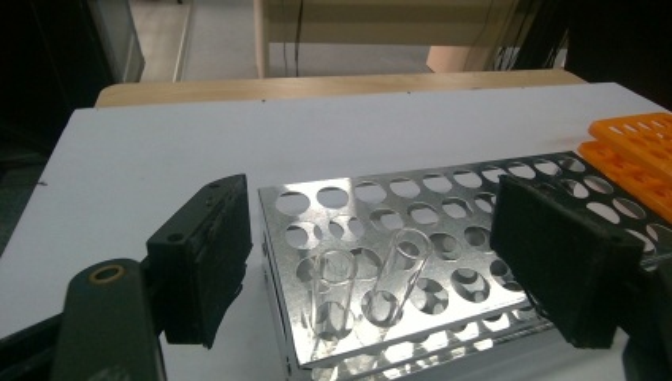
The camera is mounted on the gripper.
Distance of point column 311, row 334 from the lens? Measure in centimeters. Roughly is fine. roughly 14 centimeters
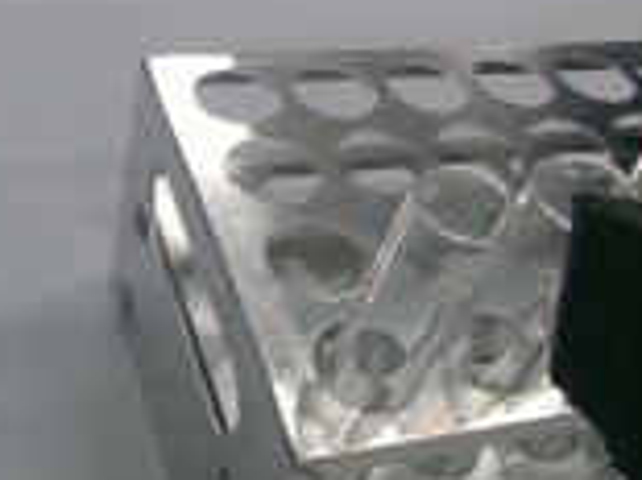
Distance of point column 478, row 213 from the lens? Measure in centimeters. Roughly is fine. roughly 18 centimeters
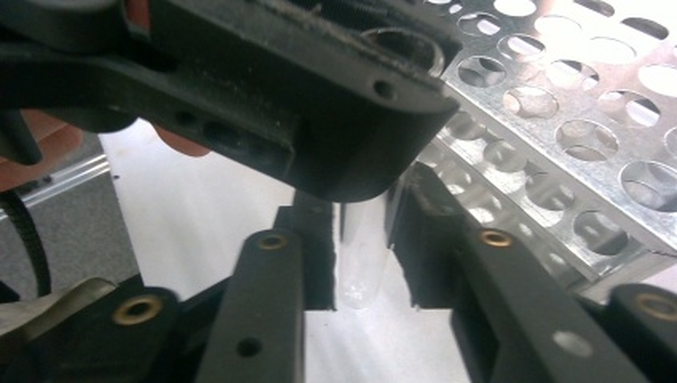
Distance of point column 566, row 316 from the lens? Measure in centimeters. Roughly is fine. roughly 5 centimeters
